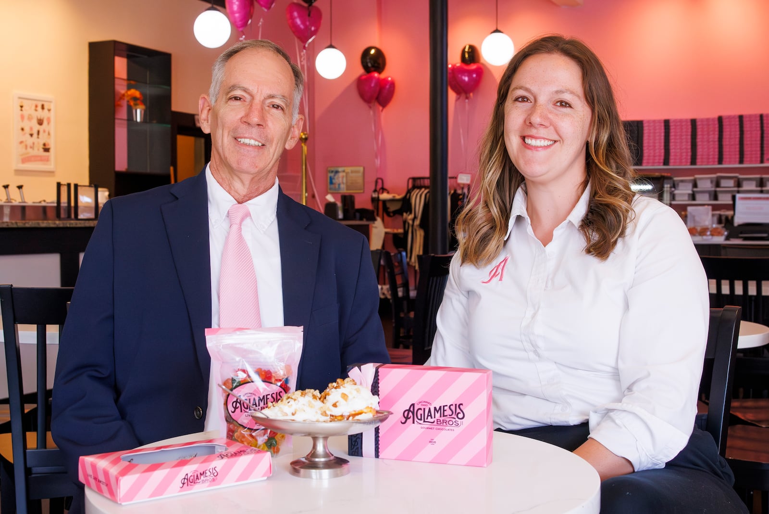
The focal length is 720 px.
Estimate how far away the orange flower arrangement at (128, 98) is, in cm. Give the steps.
Edge pixels: (115, 105), (145, 105)
Actual span parallel to the image plane ≈ 32.8 cm
Span in the image = 145 − 115 = 30 px
Depth = focal length × actual span ÷ span in the image = 720 × 32.8 ÷ 30 = 787.2 cm
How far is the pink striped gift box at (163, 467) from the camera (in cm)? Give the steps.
Edge pixels: (81, 482), (270, 453)
Actual span parallel to the image plane ≈ 26.7 cm
Span in the image = √((270 − 81)² + (482 − 453)²) = 191 px
Depth = focal length × actual span ÷ span in the image = 720 × 26.7 ÷ 191 = 100.6 cm
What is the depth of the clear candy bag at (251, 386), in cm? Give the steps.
Edge pixels: (274, 327), (274, 455)
Actual span parallel to the image plane ≈ 20.0 cm
Span in the image = 455 − 327 = 128 px
Depth = focal length × actual span ÷ span in the image = 720 × 20.0 ÷ 128 = 112.5 cm
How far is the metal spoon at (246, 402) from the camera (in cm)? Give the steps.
Edge pixels: (218, 386), (267, 417)
Actual span parallel to the image plane ≈ 8.9 cm
Span in the image = √((267 − 218)² + (417 − 386)²) = 58 px
Depth = focal length × actual span ÷ span in the image = 720 × 8.9 ÷ 58 = 110.5 cm
